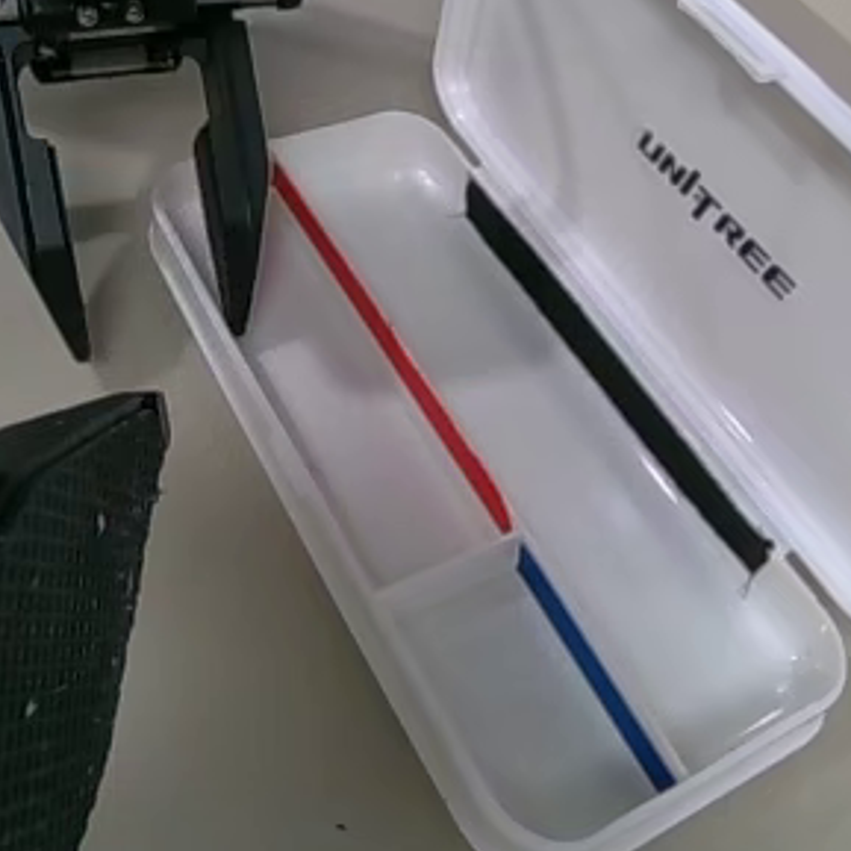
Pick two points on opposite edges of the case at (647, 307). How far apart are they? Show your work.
Actual span: about 14.5 cm
Opposite edges: (346, 620), (843, 105)
Apparent span = sqrt((843 - 346)^2 + (620 - 105)^2) = 716 px
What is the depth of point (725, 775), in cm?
22.9
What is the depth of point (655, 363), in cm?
29.9
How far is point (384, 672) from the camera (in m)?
0.228
